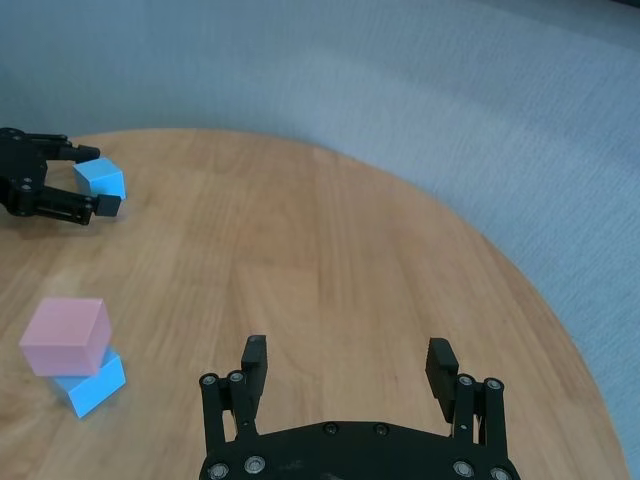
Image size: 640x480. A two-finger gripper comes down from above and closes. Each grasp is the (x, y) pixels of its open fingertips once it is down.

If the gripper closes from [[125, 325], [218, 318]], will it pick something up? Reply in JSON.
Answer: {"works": false, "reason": "misses"}

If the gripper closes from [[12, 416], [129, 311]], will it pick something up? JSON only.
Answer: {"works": true}

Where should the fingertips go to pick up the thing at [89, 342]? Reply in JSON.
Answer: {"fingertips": [[9, 388], [136, 338]]}

